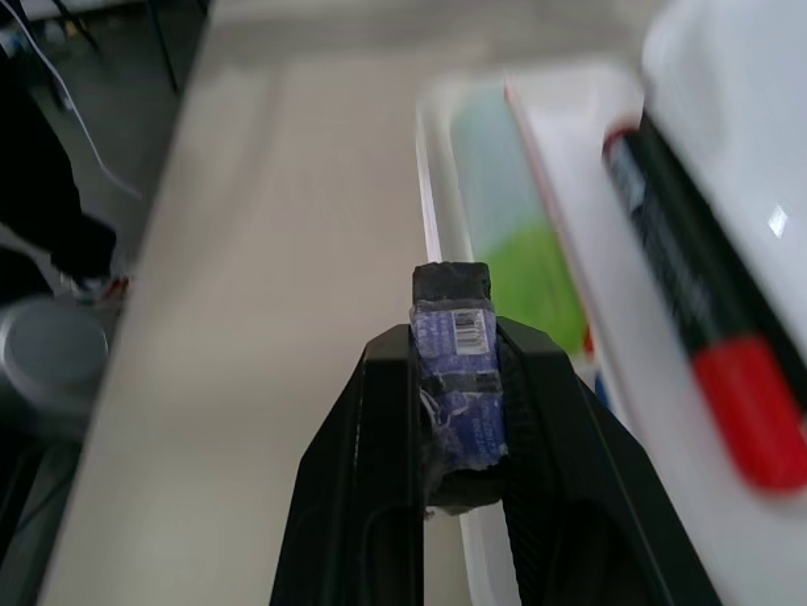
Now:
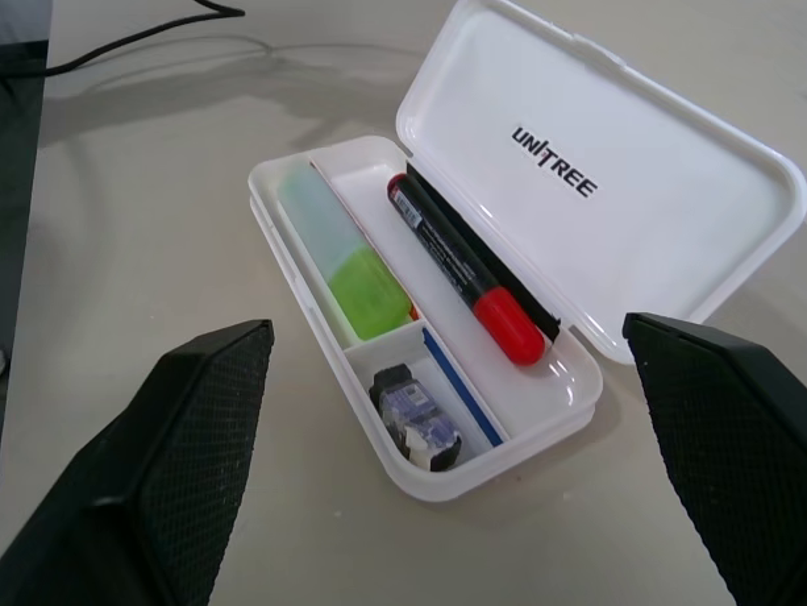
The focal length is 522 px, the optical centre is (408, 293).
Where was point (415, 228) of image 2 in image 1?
[629, 212]
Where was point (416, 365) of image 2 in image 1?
hidden
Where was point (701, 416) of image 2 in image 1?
on the gripper
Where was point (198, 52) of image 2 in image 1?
out of view
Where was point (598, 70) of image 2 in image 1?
out of view
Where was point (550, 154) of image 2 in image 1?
out of view
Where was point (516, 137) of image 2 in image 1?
out of view
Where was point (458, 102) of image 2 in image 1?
[743, 23]
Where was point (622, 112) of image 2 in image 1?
out of view
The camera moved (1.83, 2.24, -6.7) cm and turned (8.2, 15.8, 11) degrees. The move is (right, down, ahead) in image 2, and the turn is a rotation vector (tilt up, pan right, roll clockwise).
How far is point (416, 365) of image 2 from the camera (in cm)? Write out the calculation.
Same point in image 1: hidden, so can't triangulate
Estimated depth ≈ 22.0 cm
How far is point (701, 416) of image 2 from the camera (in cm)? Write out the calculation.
Same point in image 1: it moves with the camera, so can't triangulate
Estimated depth ≈ 7.6 cm
